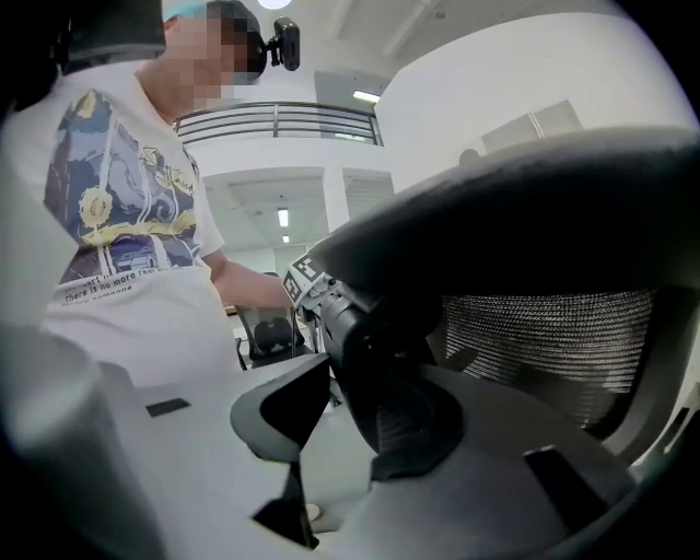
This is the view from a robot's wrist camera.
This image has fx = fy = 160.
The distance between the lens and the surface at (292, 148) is 176cm.
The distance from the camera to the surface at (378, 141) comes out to 232cm.
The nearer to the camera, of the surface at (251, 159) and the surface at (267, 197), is the surface at (251, 159).
